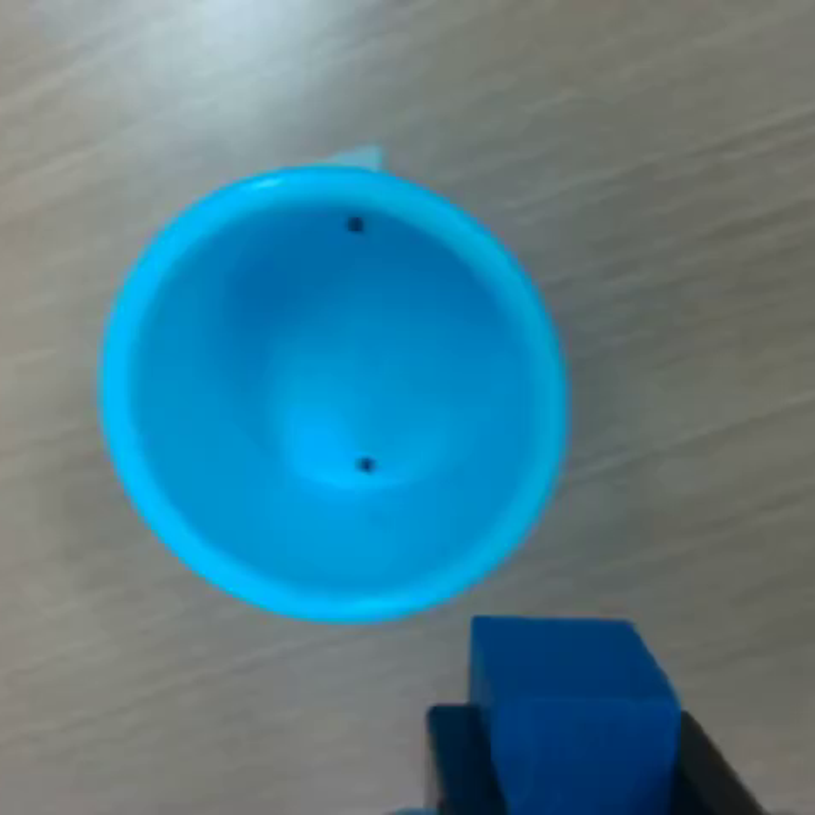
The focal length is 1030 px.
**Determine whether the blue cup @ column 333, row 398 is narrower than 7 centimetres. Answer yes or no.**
no

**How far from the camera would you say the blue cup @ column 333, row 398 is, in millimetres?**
About 291 millimetres.

